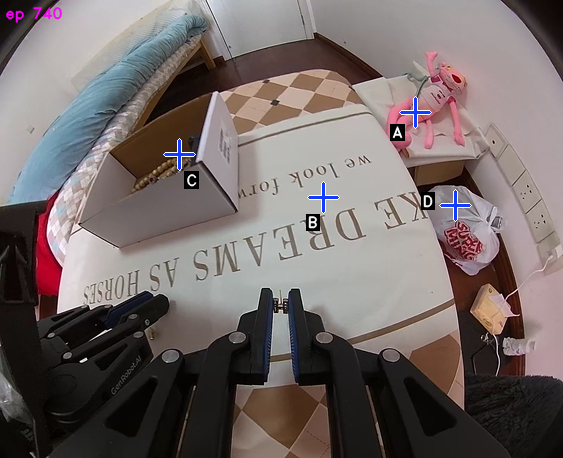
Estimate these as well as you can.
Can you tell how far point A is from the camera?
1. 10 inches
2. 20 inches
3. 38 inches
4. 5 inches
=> 2
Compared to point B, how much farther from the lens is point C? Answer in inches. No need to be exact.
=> 3 inches
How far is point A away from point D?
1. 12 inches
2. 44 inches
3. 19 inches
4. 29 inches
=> 1
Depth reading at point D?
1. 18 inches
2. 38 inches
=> 1
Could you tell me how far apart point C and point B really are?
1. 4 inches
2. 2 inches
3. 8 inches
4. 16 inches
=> 3
